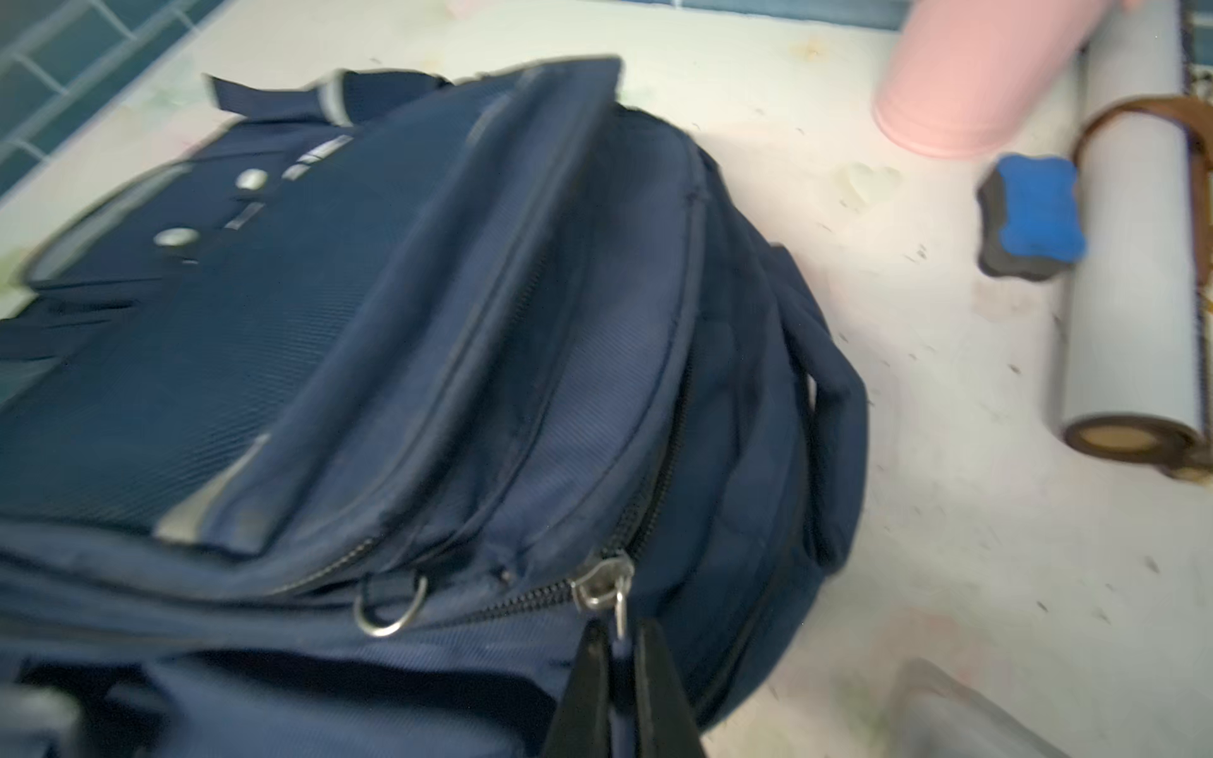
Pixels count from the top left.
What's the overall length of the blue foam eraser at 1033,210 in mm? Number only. 67
